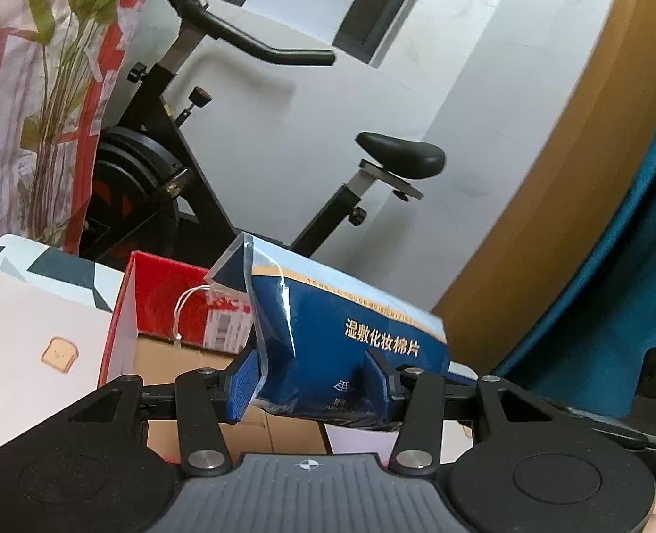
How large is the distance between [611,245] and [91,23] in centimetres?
120.4

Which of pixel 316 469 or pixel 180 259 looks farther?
pixel 180 259

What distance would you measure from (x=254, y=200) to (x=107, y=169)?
518mm

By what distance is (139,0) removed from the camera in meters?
0.448

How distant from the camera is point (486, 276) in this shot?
72.2 centimetres

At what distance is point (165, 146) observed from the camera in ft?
2.492

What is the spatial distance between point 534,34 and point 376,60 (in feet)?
1.714

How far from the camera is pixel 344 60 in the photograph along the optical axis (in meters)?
0.962

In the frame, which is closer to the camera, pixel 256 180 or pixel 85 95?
pixel 85 95

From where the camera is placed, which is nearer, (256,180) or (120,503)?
(120,503)

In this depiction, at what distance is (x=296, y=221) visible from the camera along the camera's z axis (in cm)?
122.3

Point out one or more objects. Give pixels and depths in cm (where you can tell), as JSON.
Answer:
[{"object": "blue cotton pad pouch", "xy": [341, 331], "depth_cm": 15.2}, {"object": "red box", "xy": [166, 294], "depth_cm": 35.9}, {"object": "worktop", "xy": [11, 355]}, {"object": "exercise bike", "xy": [176, 166], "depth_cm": 78.3}]

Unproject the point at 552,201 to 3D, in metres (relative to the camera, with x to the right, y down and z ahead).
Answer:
(0.488, -0.142, 0.642)

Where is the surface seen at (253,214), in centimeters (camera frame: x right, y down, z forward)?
(-25.4, -17.6, 117.3)

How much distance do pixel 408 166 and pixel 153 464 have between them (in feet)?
2.807

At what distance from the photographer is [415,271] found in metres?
0.972

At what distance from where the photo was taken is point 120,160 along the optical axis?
0.725 metres

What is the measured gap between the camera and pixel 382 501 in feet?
0.155
